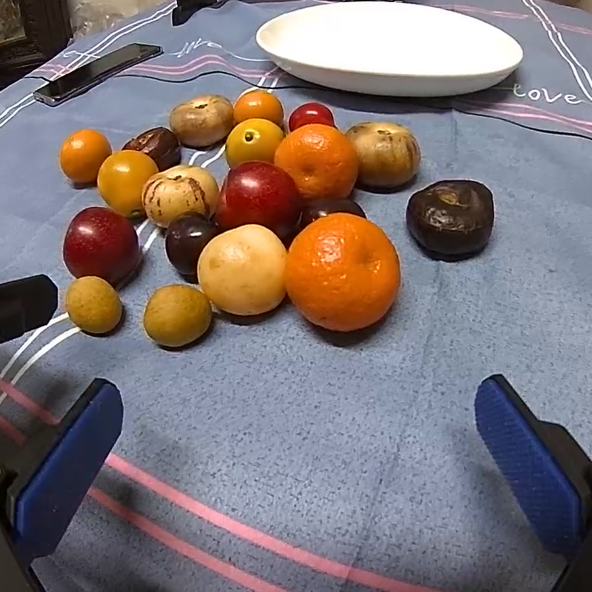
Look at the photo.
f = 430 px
When a scanner sweeps this picture from top to bottom, does it reach the orange fruit at column 342, row 271 later than the phone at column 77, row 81?
=> yes
After a horizontal flip of the picture, which one should I tell a viewer is the rightmost, the phone or the orange fruit at column 342, row 271?
=> the phone
Should the operator aim the camera further right or left to frame the phone in the middle?
=> left
If a waterline drawn on the image rose steadily from its bottom edge, which of the orange fruit at column 342, row 271 or the phone would it reach first?
=> the orange fruit
If the two objects were actually the same size, which would look bigger in the image, the orange fruit at column 342, row 271 or the phone?
=> the orange fruit
